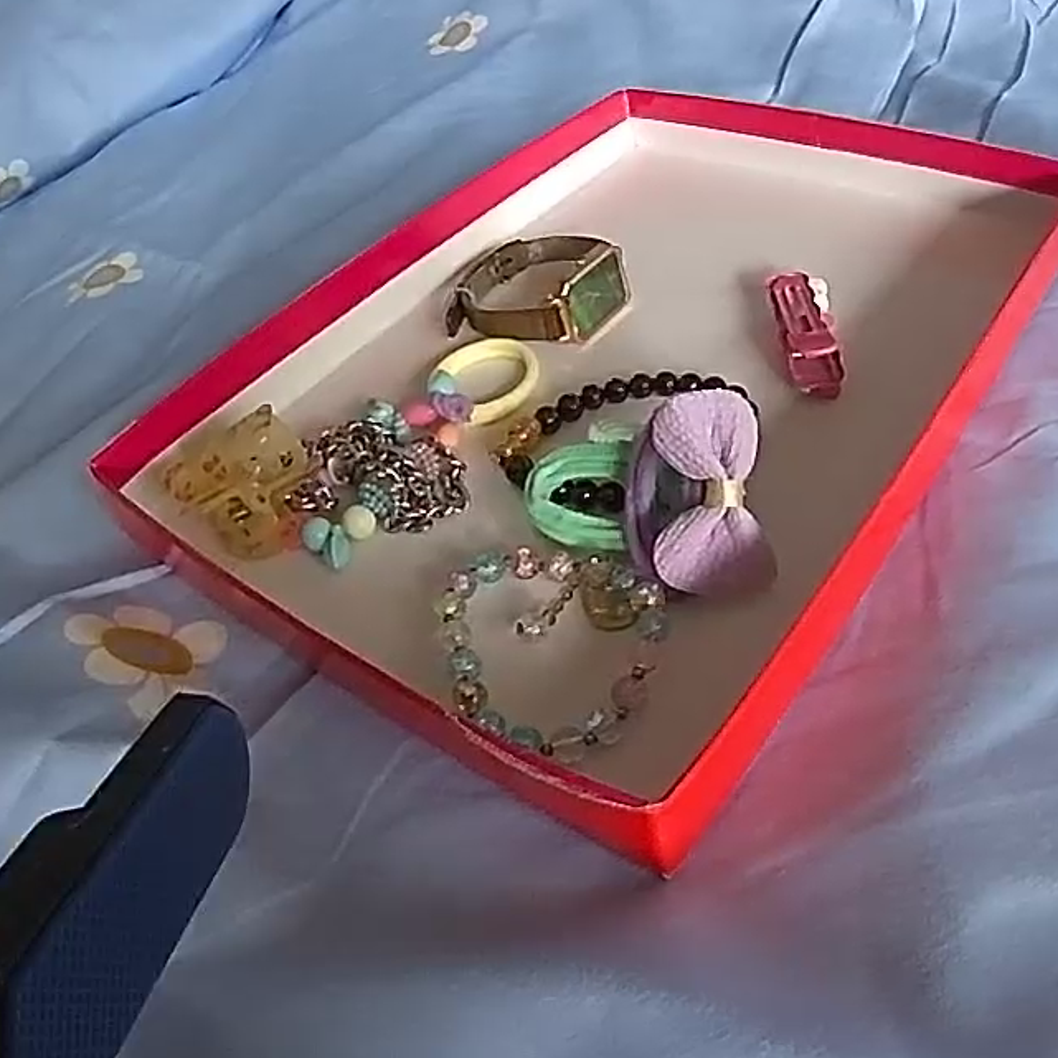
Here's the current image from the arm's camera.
the purple bow located at x=702, y=443 len - 5 cm
greater camera distance (the watch located at x=591, y=294, the purple bow located at x=702, y=443) - the watch
